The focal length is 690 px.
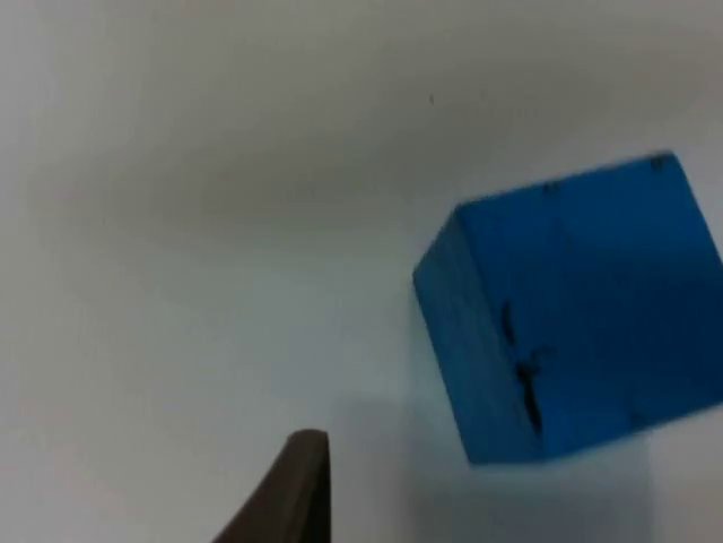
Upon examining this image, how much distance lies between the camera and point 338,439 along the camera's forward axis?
0.171 metres

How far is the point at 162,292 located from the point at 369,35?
0.308 feet

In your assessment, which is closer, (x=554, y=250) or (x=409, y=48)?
(x=554, y=250)

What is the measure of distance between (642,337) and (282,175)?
0.101m

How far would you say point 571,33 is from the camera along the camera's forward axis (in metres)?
0.209

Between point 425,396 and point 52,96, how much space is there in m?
0.124

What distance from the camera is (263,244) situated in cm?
18.0

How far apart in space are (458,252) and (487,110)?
7.8 centimetres

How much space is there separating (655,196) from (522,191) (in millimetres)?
26

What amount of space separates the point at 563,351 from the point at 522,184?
0.269 feet

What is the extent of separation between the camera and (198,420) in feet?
0.548

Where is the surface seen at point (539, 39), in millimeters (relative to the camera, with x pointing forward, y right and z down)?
(207, 53, -75)

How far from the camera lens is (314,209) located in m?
0.184

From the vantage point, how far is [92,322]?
16.9 cm

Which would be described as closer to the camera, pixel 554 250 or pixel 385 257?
pixel 554 250

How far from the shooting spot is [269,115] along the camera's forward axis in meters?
0.188

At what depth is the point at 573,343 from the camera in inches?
4.91

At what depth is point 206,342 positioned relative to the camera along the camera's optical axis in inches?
6.76

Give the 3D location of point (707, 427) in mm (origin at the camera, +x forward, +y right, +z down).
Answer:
(186, 93, 36)

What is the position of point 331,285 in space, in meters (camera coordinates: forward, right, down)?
(0.180, -0.008, -0.001)

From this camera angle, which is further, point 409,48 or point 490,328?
point 409,48

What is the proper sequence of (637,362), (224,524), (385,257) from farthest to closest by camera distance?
1. (385,257)
2. (224,524)
3. (637,362)

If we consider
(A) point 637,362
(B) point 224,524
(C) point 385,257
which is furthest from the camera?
(C) point 385,257
